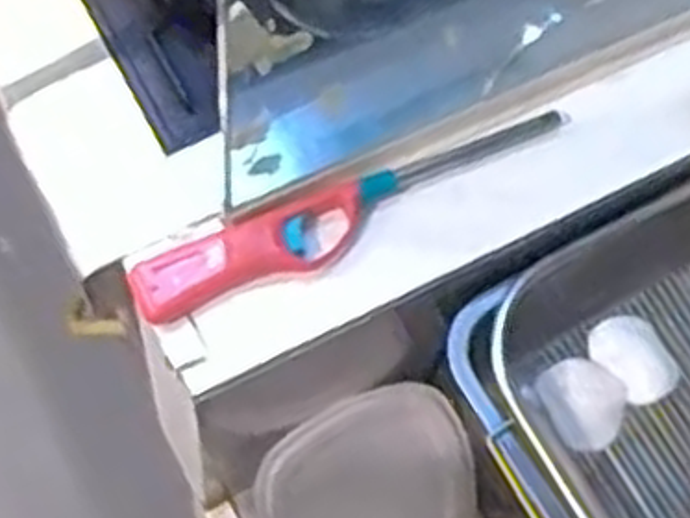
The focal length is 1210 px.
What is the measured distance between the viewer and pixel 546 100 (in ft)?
2.371

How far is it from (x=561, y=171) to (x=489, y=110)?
0.184 ft

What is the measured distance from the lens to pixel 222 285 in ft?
2.170

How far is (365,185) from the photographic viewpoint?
68.8 centimetres

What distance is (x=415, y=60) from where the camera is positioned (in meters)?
0.745

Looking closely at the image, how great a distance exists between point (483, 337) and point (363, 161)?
0.125 meters

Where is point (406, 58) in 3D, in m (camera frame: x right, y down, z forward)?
(0.038, -0.125, 0.745)

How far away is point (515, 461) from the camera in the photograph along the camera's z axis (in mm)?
671

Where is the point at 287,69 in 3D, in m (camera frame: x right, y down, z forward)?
(-0.035, -0.115, 0.730)

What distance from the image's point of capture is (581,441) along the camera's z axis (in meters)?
0.713

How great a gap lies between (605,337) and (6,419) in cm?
92.7

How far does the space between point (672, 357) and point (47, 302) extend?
937 mm

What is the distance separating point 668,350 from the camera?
2.403ft

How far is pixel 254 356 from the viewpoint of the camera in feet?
2.155

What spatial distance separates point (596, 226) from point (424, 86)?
136mm

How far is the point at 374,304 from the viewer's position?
67.4cm

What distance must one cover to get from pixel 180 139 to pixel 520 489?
296 millimetres

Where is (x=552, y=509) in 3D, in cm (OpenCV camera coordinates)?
(11.2, 13.6, 66.2)
